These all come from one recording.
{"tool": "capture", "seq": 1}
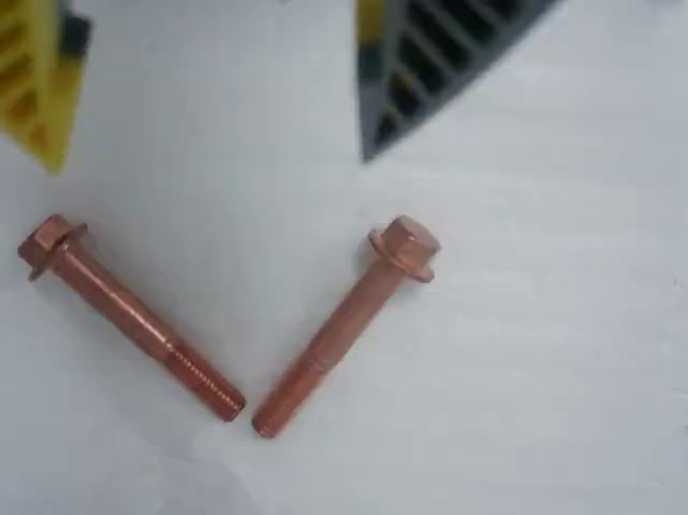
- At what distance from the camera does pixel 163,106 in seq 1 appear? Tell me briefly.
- Estimated at 20.8 centimeters.
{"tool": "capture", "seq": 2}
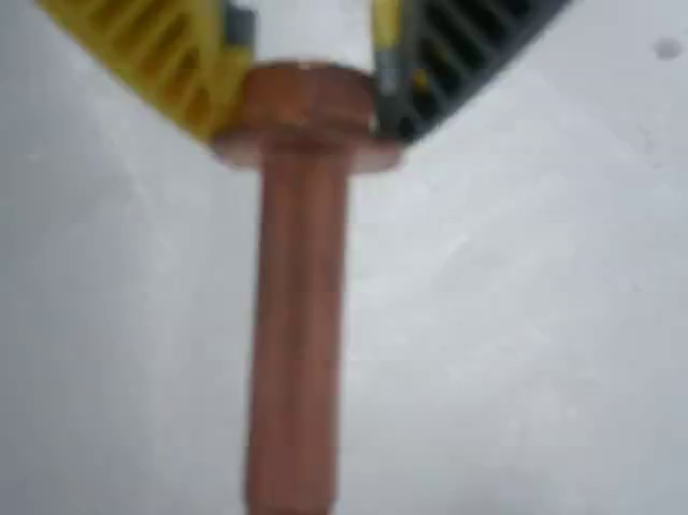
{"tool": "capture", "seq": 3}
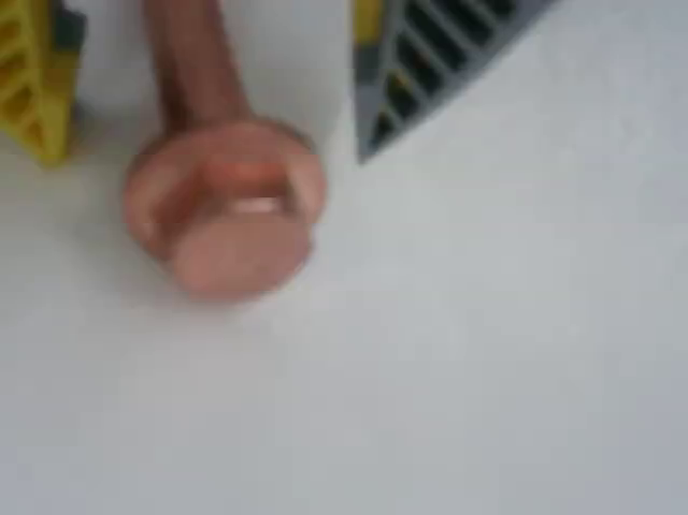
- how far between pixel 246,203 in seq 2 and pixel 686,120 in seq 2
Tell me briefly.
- I'd say 15.4 centimeters.
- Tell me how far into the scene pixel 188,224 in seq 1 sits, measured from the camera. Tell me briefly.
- Its depth is about 21.4 centimeters.
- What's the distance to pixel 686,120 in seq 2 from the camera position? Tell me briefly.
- Roughly 16.9 centimeters.
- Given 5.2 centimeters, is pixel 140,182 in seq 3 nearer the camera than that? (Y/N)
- N.
